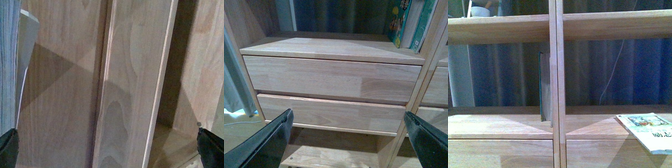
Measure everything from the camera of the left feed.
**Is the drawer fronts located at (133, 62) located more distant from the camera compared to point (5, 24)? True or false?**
True

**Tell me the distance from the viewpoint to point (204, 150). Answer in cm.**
9.9 cm

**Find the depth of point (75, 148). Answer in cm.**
31.1 cm

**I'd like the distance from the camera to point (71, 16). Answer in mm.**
250 mm

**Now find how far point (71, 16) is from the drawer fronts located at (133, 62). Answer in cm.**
14.4 cm

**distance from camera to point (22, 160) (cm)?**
24.7 cm

